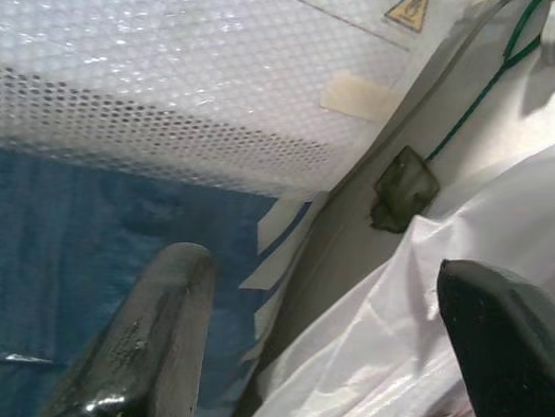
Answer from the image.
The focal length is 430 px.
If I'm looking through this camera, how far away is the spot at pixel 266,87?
349 mm

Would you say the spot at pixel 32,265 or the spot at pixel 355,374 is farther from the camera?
the spot at pixel 355,374

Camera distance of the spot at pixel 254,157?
402 mm

